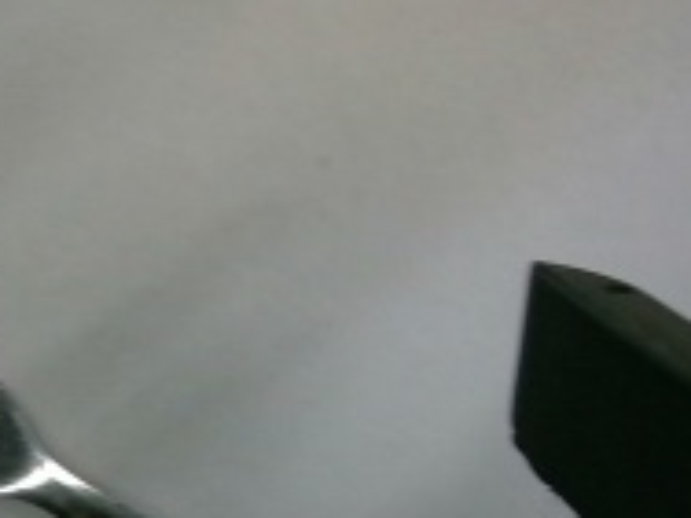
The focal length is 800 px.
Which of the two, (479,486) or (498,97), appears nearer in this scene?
(479,486)

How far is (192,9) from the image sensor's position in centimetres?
17.5

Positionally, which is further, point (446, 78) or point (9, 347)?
point (446, 78)

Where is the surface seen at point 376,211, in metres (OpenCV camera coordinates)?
(0.006, -0.010, 0.173)

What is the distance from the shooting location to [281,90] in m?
0.175

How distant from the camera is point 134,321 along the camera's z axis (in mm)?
154

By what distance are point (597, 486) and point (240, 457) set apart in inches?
3.22

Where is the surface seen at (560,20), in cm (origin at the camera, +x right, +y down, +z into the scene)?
(4.8, -5.5, 19.6)

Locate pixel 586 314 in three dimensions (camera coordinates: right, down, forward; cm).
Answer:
(2.3, 0.6, 8.5)

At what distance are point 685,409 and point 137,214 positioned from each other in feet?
0.369

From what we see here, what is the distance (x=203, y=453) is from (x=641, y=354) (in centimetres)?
9.4

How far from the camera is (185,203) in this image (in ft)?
0.535

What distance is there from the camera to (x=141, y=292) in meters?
0.156

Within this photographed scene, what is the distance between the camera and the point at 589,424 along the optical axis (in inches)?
3.43

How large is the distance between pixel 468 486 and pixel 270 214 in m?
0.067

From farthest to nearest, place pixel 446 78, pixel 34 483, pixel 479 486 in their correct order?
pixel 446 78
pixel 479 486
pixel 34 483

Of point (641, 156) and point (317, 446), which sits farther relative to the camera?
point (641, 156)

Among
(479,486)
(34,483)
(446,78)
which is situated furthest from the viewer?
(446,78)

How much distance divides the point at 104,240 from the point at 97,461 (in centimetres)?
4.4

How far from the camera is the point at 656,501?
3.14 inches

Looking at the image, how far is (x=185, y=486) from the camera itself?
14.9cm

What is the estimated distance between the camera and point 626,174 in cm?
19.0

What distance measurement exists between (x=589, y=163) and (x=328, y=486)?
0.092 m
